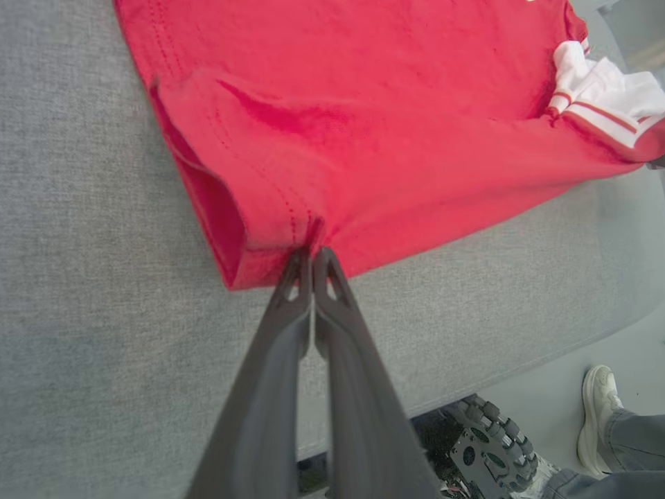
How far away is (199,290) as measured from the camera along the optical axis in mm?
140

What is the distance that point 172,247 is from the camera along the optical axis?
0.134 m

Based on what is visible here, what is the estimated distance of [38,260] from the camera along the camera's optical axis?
0.110 metres

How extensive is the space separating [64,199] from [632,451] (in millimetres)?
1075

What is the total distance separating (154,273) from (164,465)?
0.083m

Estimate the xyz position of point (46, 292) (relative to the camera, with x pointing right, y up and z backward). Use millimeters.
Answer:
(-102, -16, -111)

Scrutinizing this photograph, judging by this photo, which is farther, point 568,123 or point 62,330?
point 568,123

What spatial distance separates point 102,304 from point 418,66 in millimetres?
224

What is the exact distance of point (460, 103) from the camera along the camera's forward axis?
9.53 inches

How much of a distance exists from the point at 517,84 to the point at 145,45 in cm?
27.9

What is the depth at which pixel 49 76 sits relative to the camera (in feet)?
0.370

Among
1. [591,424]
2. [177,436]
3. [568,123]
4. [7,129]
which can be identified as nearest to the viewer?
[7,129]

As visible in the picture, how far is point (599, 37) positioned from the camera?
455 mm

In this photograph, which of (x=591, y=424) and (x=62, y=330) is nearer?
(x=62, y=330)

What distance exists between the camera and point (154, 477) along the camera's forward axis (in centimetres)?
13.6

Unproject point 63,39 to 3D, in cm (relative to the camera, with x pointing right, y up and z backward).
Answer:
(-10.4, 8.1, -11.6)

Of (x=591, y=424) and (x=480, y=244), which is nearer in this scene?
(x=480, y=244)

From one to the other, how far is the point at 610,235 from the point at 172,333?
417mm

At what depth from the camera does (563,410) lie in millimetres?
822

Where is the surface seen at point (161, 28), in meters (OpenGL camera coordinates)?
(-0.073, 0.095, -0.134)

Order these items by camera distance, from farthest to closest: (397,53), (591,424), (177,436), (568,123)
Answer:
(591,424) → (568,123) → (397,53) → (177,436)

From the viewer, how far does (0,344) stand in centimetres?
10.4

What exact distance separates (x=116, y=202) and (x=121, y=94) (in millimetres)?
44
